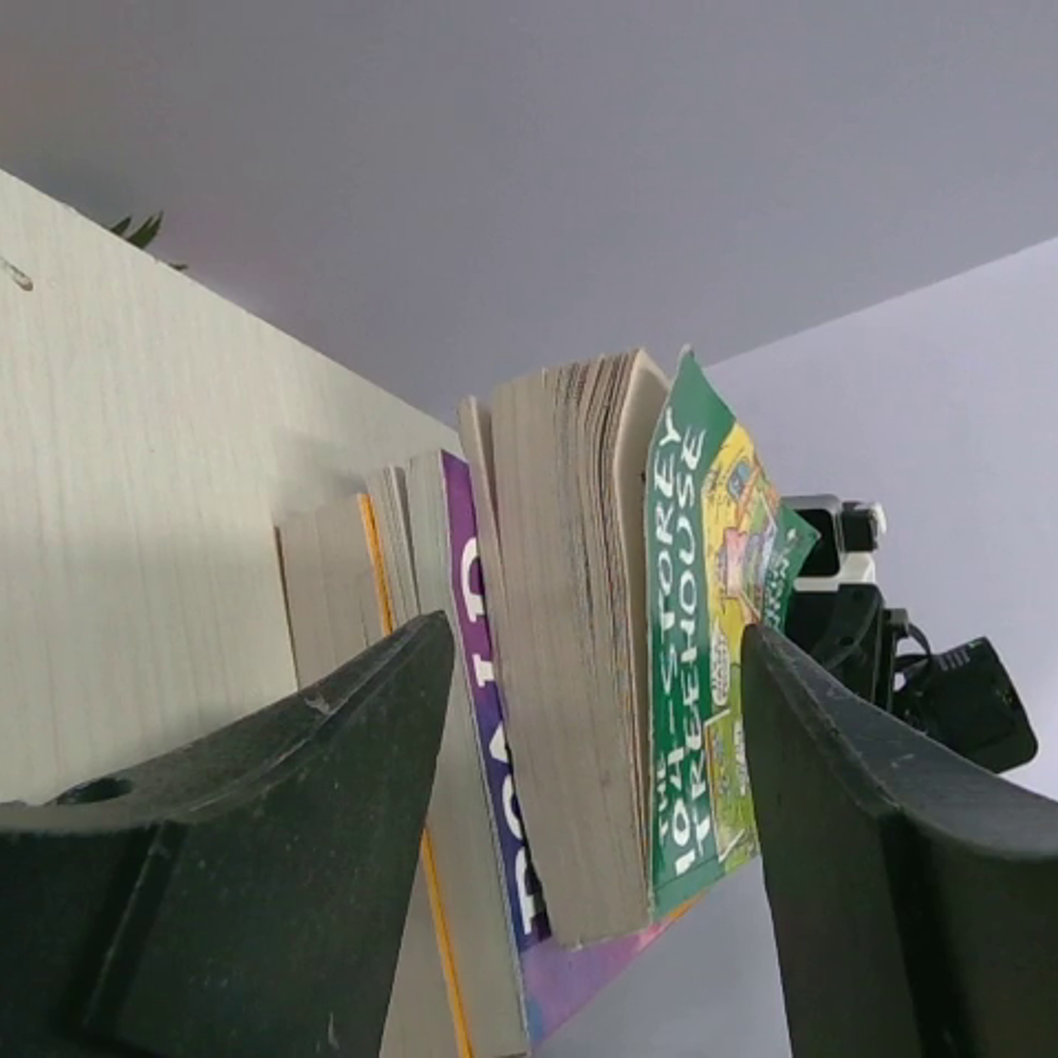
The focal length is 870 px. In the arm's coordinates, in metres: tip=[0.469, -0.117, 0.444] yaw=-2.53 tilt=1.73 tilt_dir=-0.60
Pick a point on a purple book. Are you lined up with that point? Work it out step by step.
Purple book: pixel (565, 979)
Going straight down, the gripper lands at: (232, 773)
Error right in the image ≈ 0.074 m
Error up in the image ≈ -0.006 m
Image right, in the arm's axes = (cos(yaw), sin(yaw)) = (cos(-2.53), sin(-2.53)) = (-0.819, -0.574)
Image up, in the arm's axes = (-sin(yaw), cos(yaw)) = (0.574, -0.819)
Move = error right × image right + error up × image up = 0.074 × (-0.819, -0.574) + (-0.006) × (0.574, -0.819) = (-0.064, -0.038) m
New position = tip + move = (0.469, -0.117) + (-0.064, -0.038) = (0.405, -0.155) m
Length of the move = √((-0.064)² + (-0.038)²) = 0.074 m
Lined up (within 0.02 m)? 0.074 ≥ 0.02, so no
